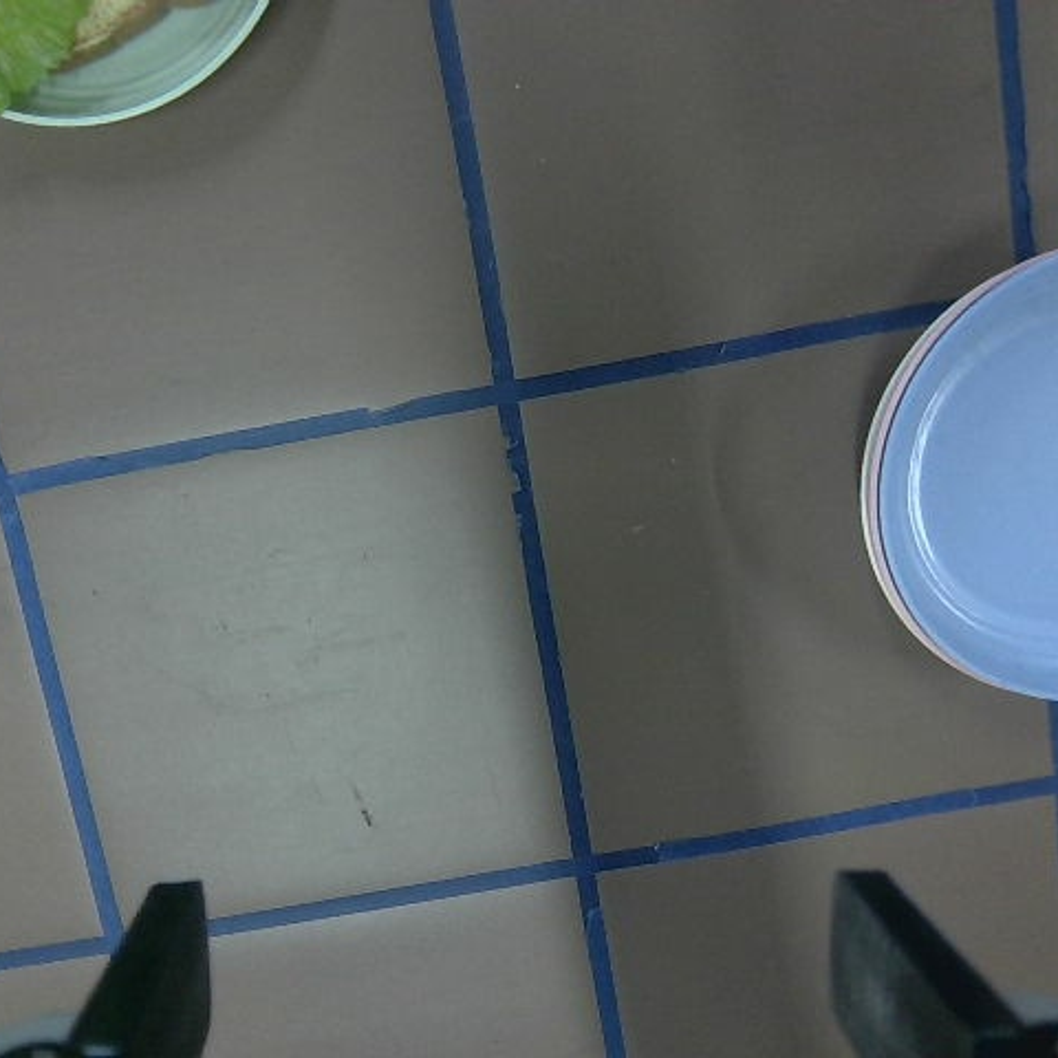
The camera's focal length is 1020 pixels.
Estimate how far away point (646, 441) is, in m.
0.480
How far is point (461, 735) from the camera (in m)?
0.504
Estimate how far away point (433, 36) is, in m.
0.450
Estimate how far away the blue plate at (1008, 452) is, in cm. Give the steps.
Real size: about 18.1 cm
Opposite edges: (1005, 281), (1005, 686)
Size in pixels = 686 - 281 = 405 px
Depth = focal length * real size / size in pixels = 1020 * 18.1 / 405 = 45.6 cm
